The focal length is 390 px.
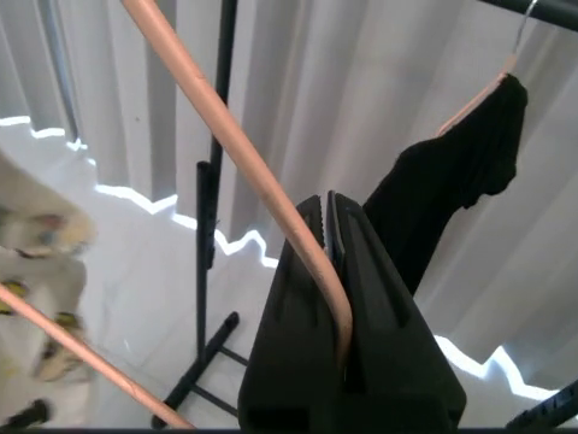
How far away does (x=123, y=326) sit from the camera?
1223 mm

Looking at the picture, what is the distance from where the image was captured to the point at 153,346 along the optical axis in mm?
1196

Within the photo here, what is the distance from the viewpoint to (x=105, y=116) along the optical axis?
1.399 metres

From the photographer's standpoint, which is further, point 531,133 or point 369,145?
point 369,145

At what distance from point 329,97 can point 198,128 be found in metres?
0.460

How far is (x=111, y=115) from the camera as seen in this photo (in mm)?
1378

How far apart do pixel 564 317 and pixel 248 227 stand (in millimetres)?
1040

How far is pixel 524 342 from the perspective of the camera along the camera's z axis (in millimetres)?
1204

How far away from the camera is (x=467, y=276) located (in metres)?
1.157

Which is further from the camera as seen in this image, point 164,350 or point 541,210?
point 164,350

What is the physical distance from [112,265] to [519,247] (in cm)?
128.5

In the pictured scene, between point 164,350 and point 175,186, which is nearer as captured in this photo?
point 164,350

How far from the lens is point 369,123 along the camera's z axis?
40.12 inches

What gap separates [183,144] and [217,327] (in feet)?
2.052

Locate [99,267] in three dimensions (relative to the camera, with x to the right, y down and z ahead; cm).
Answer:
(-66.0, 17.4, 135.2)

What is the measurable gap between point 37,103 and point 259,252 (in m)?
1.181

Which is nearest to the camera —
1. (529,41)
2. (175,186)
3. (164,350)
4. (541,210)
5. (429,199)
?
(429,199)

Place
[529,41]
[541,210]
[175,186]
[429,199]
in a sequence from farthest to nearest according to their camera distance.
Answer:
1. [175,186]
2. [541,210]
3. [529,41]
4. [429,199]

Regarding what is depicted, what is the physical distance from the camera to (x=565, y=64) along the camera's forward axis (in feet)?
2.371

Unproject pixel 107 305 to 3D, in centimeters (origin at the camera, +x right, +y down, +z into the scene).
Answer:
(-58.8, 28.7, 126.1)

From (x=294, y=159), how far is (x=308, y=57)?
30.8cm

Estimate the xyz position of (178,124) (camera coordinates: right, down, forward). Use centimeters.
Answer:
(-36.3, -30.5, 128.5)

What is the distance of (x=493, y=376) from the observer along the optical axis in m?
1.295
